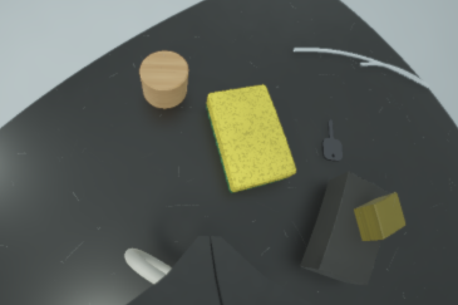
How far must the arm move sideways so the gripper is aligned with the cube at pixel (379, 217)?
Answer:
14.0 cm right
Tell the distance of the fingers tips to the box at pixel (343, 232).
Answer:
14.2 cm
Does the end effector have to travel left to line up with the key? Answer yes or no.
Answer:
no
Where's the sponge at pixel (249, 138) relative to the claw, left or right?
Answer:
right
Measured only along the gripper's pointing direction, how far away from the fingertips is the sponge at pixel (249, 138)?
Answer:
11.4 cm
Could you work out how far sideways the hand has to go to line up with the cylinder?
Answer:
3.5 cm left
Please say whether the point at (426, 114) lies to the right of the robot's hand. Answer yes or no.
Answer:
yes
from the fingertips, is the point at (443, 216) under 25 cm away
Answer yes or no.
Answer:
no
